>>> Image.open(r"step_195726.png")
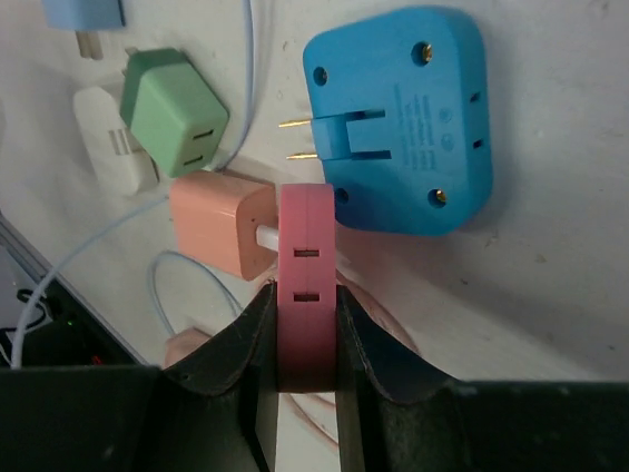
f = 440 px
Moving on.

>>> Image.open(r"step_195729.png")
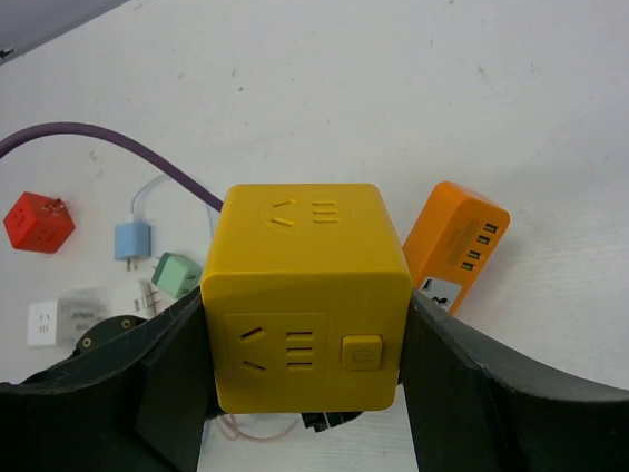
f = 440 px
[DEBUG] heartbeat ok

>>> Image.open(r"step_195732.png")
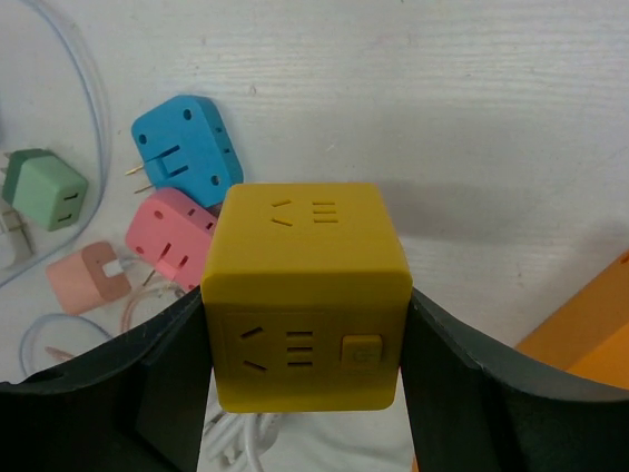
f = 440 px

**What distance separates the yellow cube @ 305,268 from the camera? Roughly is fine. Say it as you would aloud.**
five inches

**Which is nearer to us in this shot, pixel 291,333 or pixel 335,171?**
pixel 291,333

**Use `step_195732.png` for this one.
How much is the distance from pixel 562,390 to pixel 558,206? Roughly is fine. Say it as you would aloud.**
seven inches

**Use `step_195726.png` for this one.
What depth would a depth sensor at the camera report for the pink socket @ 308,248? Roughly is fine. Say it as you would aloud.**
five inches

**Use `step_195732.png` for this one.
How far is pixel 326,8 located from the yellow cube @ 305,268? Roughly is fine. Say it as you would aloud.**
six inches

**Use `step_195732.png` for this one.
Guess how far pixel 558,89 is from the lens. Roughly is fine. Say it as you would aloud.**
eight inches

